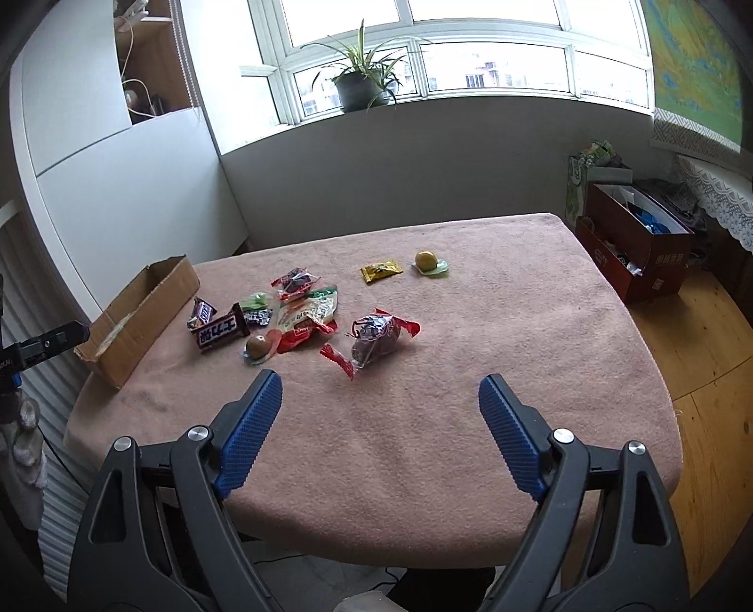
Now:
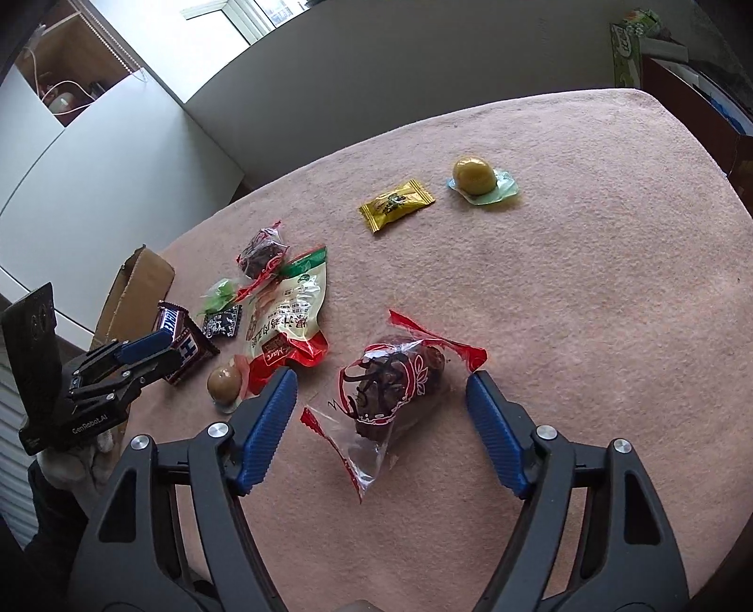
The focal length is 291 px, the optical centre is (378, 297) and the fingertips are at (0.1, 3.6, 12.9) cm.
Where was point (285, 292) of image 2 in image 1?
[311, 302]
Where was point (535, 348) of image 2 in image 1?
[443, 330]
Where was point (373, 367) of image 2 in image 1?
[369, 320]
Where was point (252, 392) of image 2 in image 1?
[279, 352]
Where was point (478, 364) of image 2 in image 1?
[415, 333]
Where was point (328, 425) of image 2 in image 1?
[336, 351]
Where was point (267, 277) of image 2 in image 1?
[298, 294]
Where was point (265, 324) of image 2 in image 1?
[297, 314]
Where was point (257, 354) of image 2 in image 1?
[289, 329]
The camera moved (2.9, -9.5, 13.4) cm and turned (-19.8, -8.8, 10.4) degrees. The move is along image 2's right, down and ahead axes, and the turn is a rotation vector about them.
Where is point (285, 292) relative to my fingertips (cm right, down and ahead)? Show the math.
Same point in image 1: (311, 302)
Lens distortion: small
Corrected for the turn = (311, 302) rotated by (19.8, 8.8, -10.4) degrees = (348, 208)
Shift in y = 208 - 292 = -84 px
Pixels from centre = 208 - 297 = -89 px
Depth = (focal length × move down - pixels from centre × move ahead) / shift = (291 × (-9.5) - (-89) × 13.4) / (-84) = (-2764.5 - (-1192.6)) / (-84) = -1571.9 / (-84) = 18.7 cm
Right of the camera ≈ -6.2 cm
Down from the camera ≈ -0.3 cm
From the fingertips = (right, down, depth) - fingertips = (-6.2, -0.3, 18.7) - (0.1, 3.6, 12.9) = (-6.3, -3.9, 5.8) cm
Would closing now pinch that exact spot? no
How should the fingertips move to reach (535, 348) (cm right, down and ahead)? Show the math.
Same point in image 1: (443, 330)
Lens distortion: significant, but it mostly cancels in the depth
Corrected for the turn = (443, 330) rotated by (19.8, 8.8, -10.4) degrees = (491, 210)
Shift in y = 210 - 348 = -138 px
Pixels from centre = 210 - 297 = -87 px
Depth = (focal length × move down - pixels from centre × move ahead) / shift = (291 × (-9.5) - (-87) × 13.4) / (-138) = (-2764.5 - (-1165.8)) / (-138) = -1598.7 / (-138) = 11.6 cm
Right of the camera ≈ 7.2 cm
Down from the camera ≈ 2.3 cm
From the fingertips = (right, down, depth) - fingertips = (7.2, 2.3, 11.6) - (0.1, 3.6, 12.9) = (7.1, -1.3, -1.3) cm
Would closing now pinch that exact spot? no
